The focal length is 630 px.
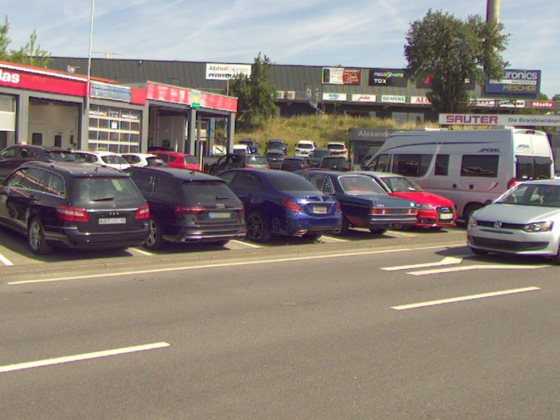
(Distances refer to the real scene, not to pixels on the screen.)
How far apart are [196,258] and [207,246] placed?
2.85ft

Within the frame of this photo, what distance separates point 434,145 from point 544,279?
33.0ft

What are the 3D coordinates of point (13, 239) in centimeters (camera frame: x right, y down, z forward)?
(-480, 54, 1076)

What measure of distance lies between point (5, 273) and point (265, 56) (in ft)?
228

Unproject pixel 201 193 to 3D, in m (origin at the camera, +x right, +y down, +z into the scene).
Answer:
(-1.40, -0.28, 11.11)

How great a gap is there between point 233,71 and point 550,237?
2554 inches

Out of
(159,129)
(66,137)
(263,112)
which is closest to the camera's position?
(66,137)

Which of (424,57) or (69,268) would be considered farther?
(424,57)

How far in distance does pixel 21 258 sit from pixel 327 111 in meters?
67.2

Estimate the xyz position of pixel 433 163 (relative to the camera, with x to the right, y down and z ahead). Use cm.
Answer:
(430, -132, 1927)

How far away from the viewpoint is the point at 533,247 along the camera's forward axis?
13488mm

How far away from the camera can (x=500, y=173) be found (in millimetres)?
17810

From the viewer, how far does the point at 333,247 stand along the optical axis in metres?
12.3

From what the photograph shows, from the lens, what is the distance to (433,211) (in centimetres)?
1700

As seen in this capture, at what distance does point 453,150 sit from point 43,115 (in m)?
23.0

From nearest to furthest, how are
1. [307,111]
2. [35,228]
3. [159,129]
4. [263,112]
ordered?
[35,228], [159,129], [263,112], [307,111]

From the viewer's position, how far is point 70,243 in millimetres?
10784

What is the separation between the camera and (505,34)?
2733 inches

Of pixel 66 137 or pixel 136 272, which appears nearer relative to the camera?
pixel 136 272

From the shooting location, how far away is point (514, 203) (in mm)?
12962

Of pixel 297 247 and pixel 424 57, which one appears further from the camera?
pixel 424 57

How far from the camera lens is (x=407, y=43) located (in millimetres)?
68212

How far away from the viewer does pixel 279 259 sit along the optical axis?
410 inches
